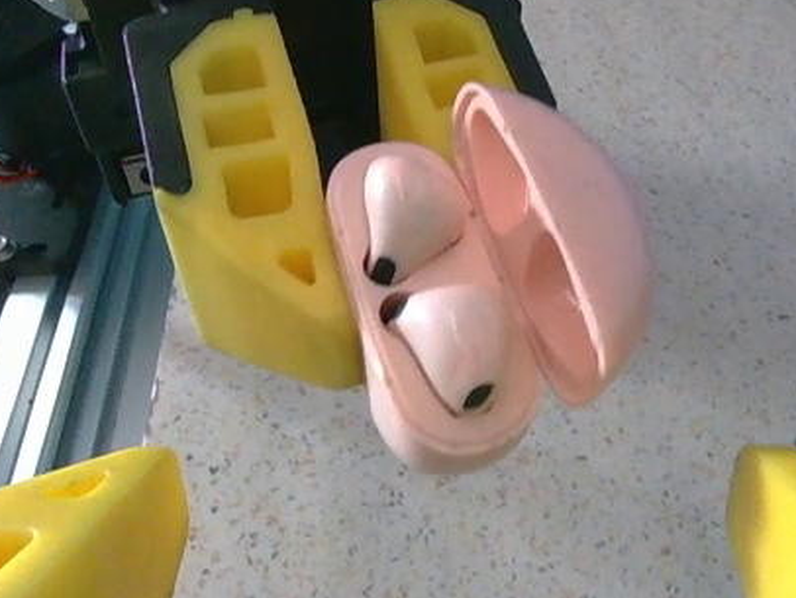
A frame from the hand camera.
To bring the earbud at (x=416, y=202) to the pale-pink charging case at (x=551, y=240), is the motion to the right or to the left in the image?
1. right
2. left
1
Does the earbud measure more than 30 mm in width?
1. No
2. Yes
1
